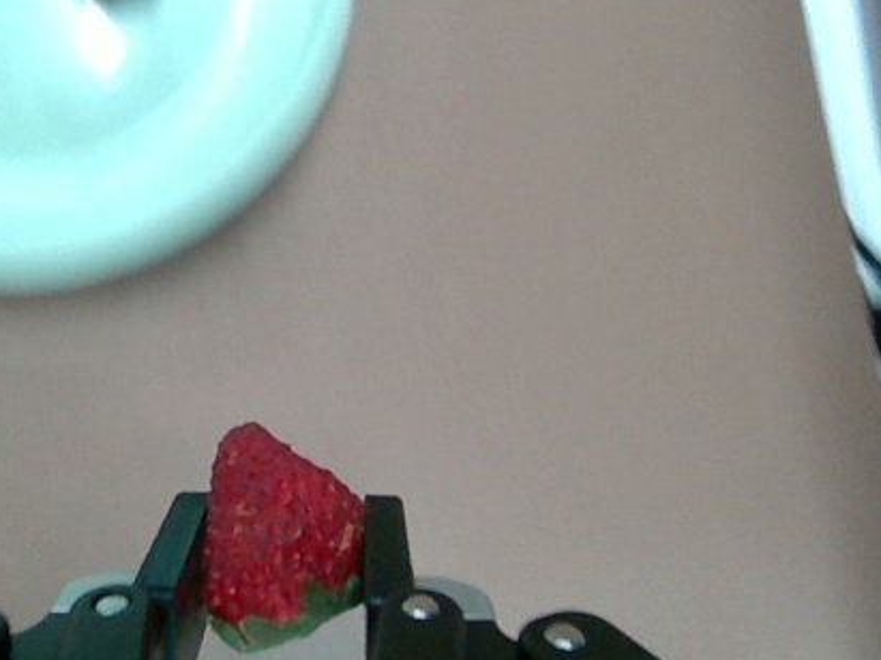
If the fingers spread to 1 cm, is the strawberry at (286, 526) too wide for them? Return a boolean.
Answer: true
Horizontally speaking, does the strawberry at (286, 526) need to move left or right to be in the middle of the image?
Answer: right
